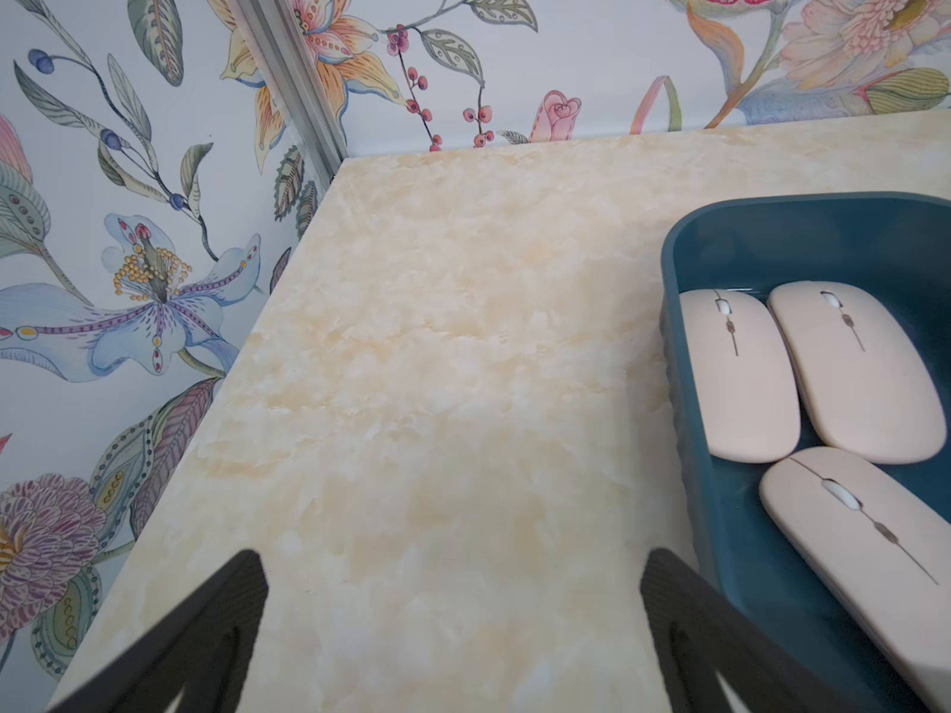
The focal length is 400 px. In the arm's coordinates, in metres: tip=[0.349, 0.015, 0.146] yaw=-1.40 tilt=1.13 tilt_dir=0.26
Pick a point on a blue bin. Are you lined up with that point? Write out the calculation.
Blue bin: at (922, 251)
Spot straight below the gripper: (503, 626)
Offset right in the image ≈ 0.250 m
Offset up in the image ≈ 0.160 m
Image right, in the arm's axes = (cos(yaw), sin(yaw)) = (cos(-1.40), sin(-1.40)) = (0.170, -0.985)
Image up, in the arm's axes = (-sin(yaw), cos(yaw)) = (0.985, 0.170)
Move = offset right × image right + offset up × image up = 0.250 × (0.170, -0.985) + 0.160 × (0.985, 0.170) = (0.200, -0.219) m
Target = tip + move = (0.349, 0.015) + (0.200, -0.219) = (0.549, -0.204) m
Length of the move = √(0.200² + (-0.219)²) = 0.297 m
Lined up (within 0.02 m)? 0.297 ≥ 0.02, so no
